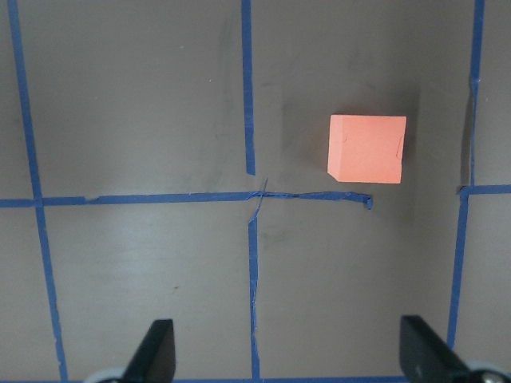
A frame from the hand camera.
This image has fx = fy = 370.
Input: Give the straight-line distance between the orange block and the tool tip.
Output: approx. 238mm
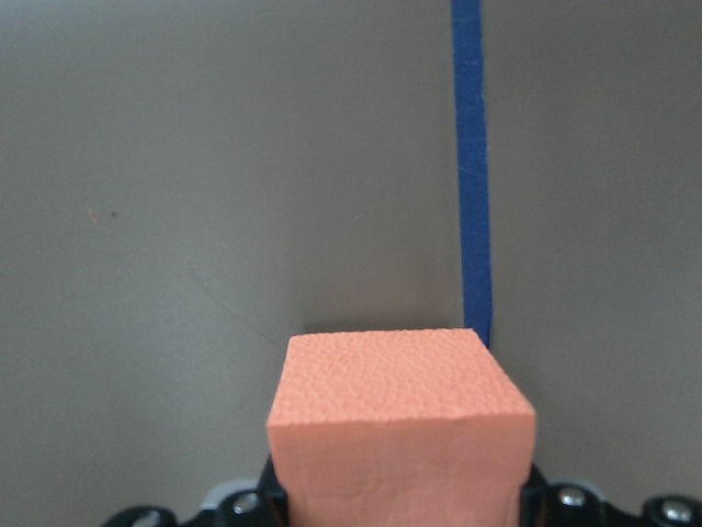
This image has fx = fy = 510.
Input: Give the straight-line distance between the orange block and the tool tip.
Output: approx. 46mm
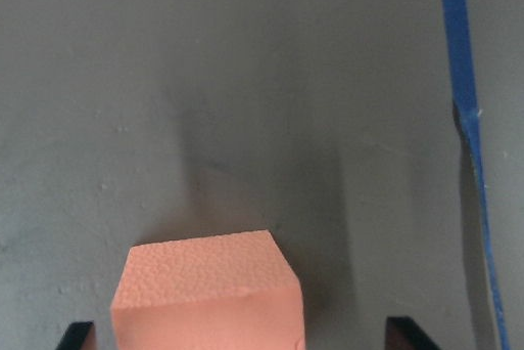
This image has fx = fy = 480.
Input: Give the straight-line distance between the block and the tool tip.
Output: approx. 14mm
